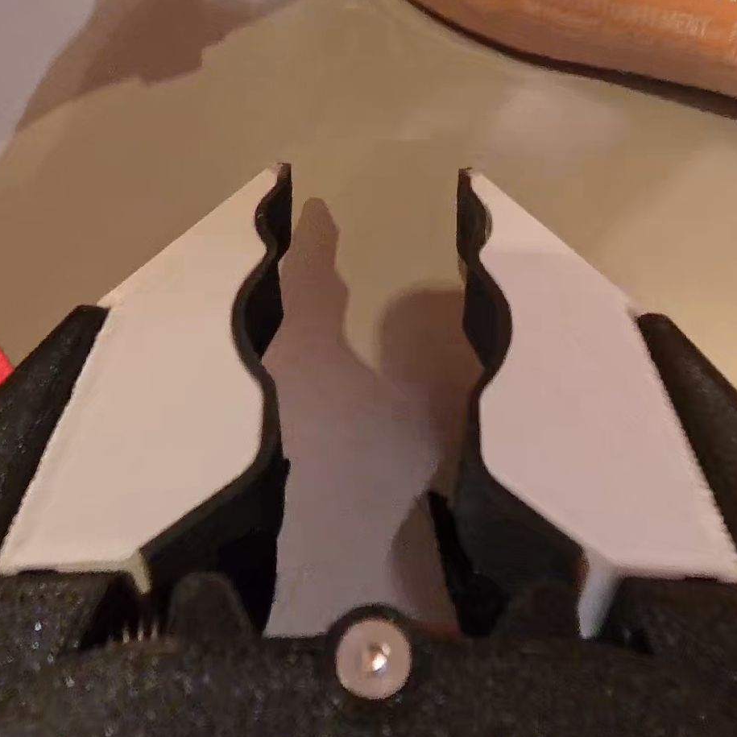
- How far into the scene is the spot at pixel (x=453, y=312), counting from the camera?
- 6.7 inches or so.
- how much further is the spot at pixel (x=296, y=402) than the spot at pixel (x=567, y=452) from the cam
- By about 4.2 inches.
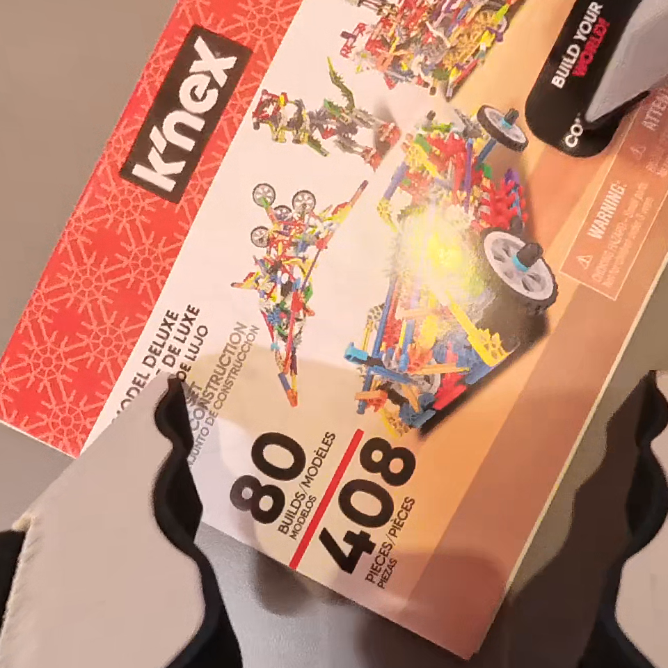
- How far into the scene is the spot at pixel (x=210, y=167), counting from the camera?
- 6.5 inches or so.
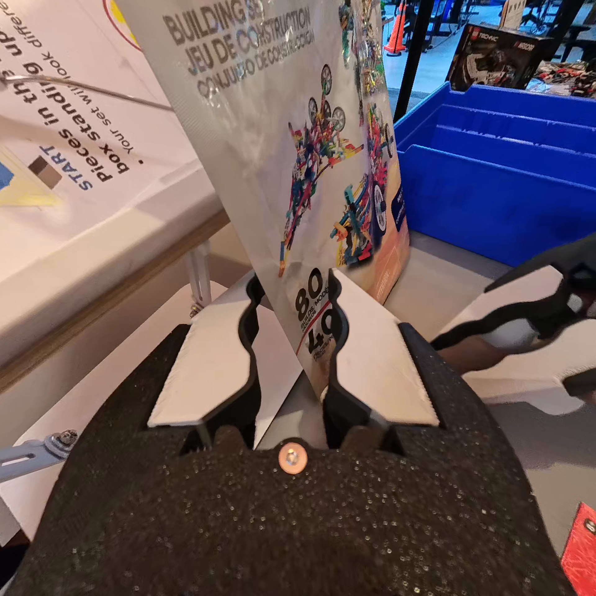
- How far into the scene is the spot at pixel (x=542, y=455), counting from the camera?
- 7.1 inches or so.
